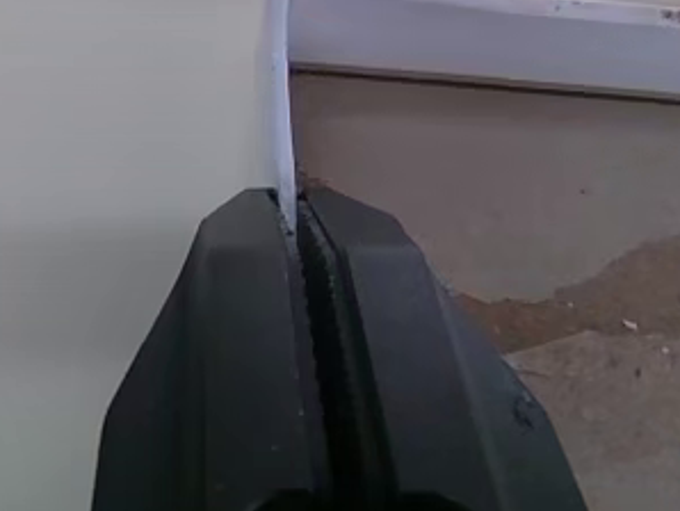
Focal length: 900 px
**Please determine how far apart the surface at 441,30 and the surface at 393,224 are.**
Approximately 4.4 cm

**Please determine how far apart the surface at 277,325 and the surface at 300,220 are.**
Approximately 1.7 cm

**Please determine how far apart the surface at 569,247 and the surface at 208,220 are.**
Approximately 5.6 cm

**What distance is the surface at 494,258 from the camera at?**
Approximately 11.7 cm

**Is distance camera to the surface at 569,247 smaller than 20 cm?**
Yes

